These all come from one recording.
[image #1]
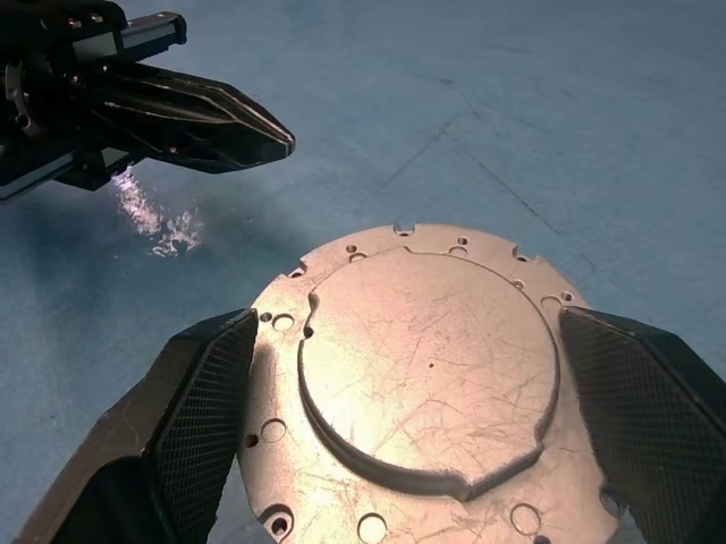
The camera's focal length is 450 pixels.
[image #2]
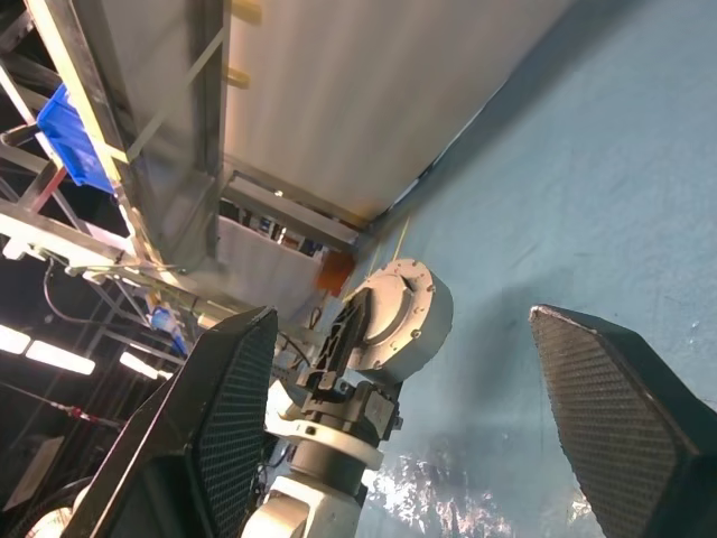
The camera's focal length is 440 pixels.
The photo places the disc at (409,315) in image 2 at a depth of 10.9 in.
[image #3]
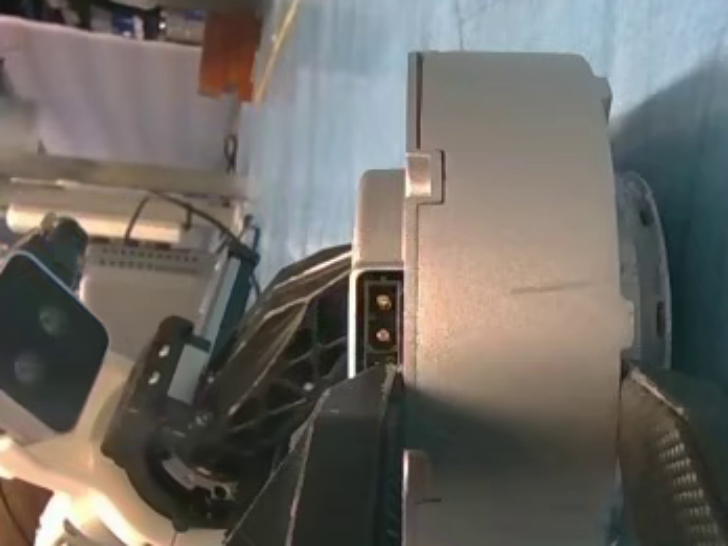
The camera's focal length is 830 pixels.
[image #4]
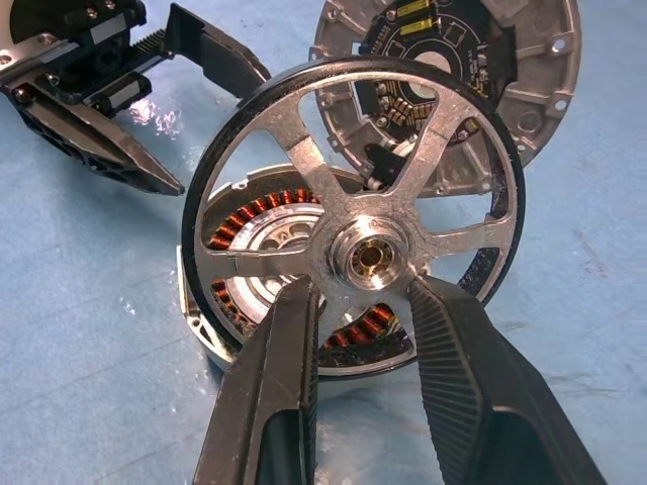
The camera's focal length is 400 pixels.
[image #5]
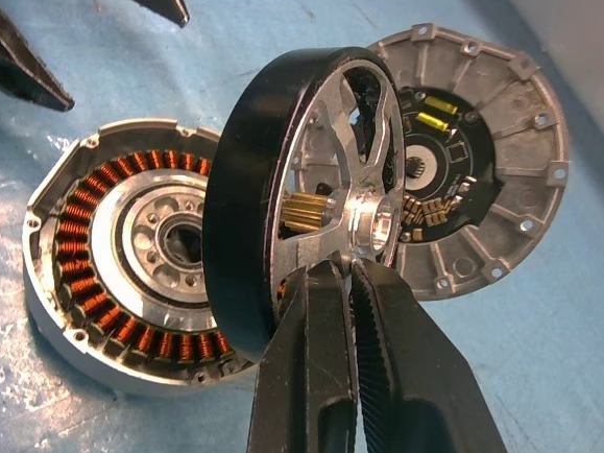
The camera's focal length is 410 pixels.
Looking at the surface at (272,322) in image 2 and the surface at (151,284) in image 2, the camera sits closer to the surface at (272,322) in image 2.
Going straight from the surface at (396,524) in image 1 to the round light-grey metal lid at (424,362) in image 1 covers 1.2 in.
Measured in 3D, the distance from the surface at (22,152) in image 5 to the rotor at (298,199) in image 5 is 5.2 in.
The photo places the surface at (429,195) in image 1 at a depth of 8.2 in.
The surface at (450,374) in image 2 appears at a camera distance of 16.1 in.
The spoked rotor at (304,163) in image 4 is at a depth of 3.5 in.
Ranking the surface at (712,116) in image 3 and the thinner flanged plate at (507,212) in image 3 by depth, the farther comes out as the surface at (712,116) in image 3.
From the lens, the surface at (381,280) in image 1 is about 4.2 in away.
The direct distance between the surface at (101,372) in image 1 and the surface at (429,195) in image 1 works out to 6.0 in.
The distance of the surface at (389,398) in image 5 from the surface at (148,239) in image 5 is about 4.4 in.
